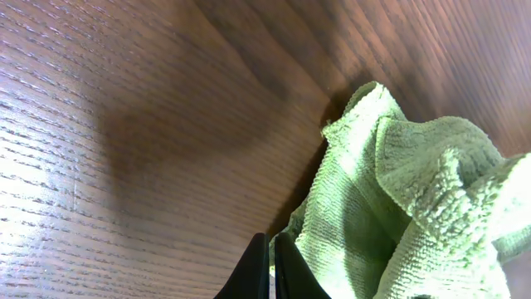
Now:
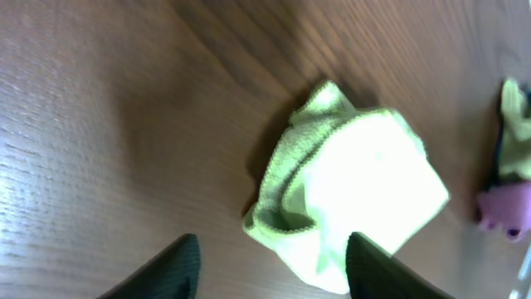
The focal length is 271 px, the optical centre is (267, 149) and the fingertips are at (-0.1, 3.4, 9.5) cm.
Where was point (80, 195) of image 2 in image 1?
[48, 237]
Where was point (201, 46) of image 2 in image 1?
[214, 33]
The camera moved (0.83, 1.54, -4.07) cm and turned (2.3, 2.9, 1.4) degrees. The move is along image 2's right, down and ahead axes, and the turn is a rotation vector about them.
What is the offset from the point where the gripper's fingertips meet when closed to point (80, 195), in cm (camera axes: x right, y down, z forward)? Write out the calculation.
Match in image 1: (48, 237)
Lens distortion: small
Corrected for the turn = (48, 237) rotated by (-2.3, -2.9, -1.4) degrees = (23, 259)
Parallax in y = 259 − 195 = 64 px
Pixels from centre = 259 − 149 = 110 px
Depth = (focal length × move down − pixels from centre × move ahead) / parallax = (271 × 1.54 − 110 × (-4.07)) / 64 = (417.34 − (-447.7)) / 64 = 865.04 / 64 = 13.5 cm
Right of the camera = (x − centre x) × depth / focal length = (80 − 267) × 13.5 / 271 = -9.3 cm
Down from the camera = (y − centre y) × depth / focal length = (195 − 149) × 13.5 / 271 = 2.3 cm
From the fingertips = (right, down, depth) − fingertips = (-9.3, 2.3, 13.5) − (-0.1, 3.4, 9.5) = (-9.2, -1.1, 4.0) cm
If I closed now, would that point be between the fingertips? no
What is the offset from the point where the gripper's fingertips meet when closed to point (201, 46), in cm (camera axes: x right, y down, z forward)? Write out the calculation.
Match in image 1: (214, 33)
Lens distortion: small
Corrected for the turn = (214, 33) rotated by (-2.3, -2.9, -1.4) degrees = (198, 46)
Parallax in x = 198 − 201 = -3 px, too small to triangulate
Depth ≈ 15.0 cm
Right of the camera = (x − centre x) × depth / focal length = (201 − 267) × 15.0 / 271 = -3.7 cm
Down from the camera = (y − centre y) × depth / focal length = (46 − 149) × 15.0 / 271 = -5.7 cm
From the fingertips = (right, down, depth) − fingertips = (-3.7, -5.7, 15.0) − (-0.1, 3.4, 9.5) = (-3.6, -9.1, 5.5) cm
If I closed now, would that point be between the fingertips? no
